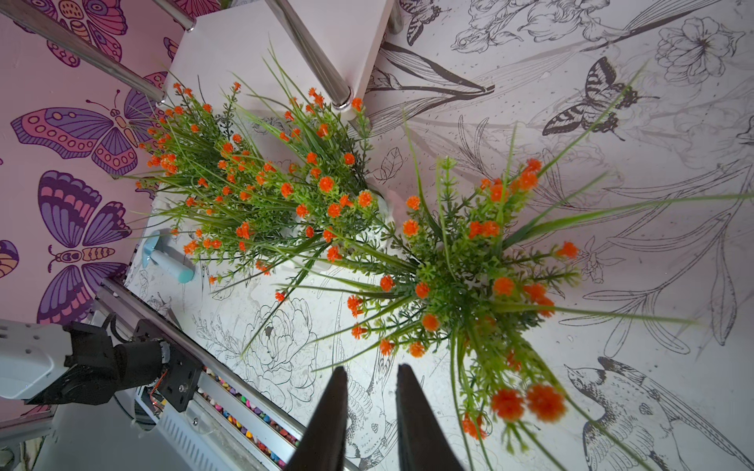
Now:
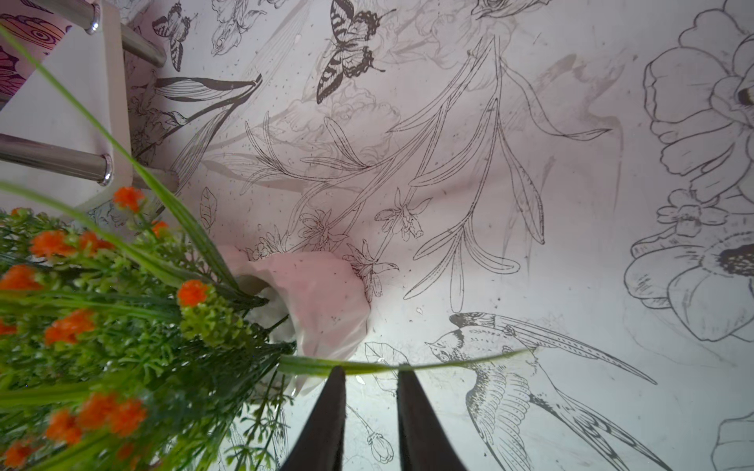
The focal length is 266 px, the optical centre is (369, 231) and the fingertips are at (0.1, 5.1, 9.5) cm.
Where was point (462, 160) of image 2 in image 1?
[670, 245]
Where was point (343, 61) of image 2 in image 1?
[585, 113]
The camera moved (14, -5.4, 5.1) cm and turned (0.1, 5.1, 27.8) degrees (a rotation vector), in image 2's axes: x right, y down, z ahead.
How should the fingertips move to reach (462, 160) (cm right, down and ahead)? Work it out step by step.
Match in image 1: (670, 245)
Lens distortion: small
Without the rotation = (670, 245) rotated by (-0.1, -5.1, -27.8) degrees = (597, 120)
Disparity in x = 597 - 462 = 135 px
Pixels from centre = 597 - 369 = 228 px
Depth = (focal length × move right - pixels from centre × move ahead) / disparity = (266 × 14 - 228 × 5.1) / 135 = (3724 - 1162.8) / 135 = 2561.2 / 135 = 19.0 cm
Right of the camera ≈ 6.6 cm
Down from the camera ≈ -4.7 cm
Offset = (right, down, depth) - fingertips = (6.6, -4.7, 19.0) - (0.1, 5.1, 9.5) = (6.5, -9.8, 9.5) cm
Would closing now pinch that exact spot? no
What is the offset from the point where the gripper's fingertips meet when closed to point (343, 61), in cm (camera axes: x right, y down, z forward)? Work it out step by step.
Match in image 1: (585, 113)
Lens distortion: small
Without the rotation = (585, 113) rotated by (-0.1, -5.1, -27.8) degrees = (476, 43)
Disparity in x = 476 - 343 = 133 px
Pixels from centre = 476 - 369 = 107 px
Depth = (focal length × move right - pixels from centre × move ahead) / disparity = (266 × 14 - 107 × 5.1) / 133 = (3724 - 545.7) / 133 = 3178.3 / 133 = 23.9 cm
Right of the camera ≈ -2.4 cm
Down from the camera ≈ -14.3 cm
Offset = (right, down, depth) - fingertips = (-2.4, -14.3, 23.9) - (0.1, 5.1, 9.5) = (-2.5, -19.4, 14.4) cm
Would closing now pinch that exact spot? no
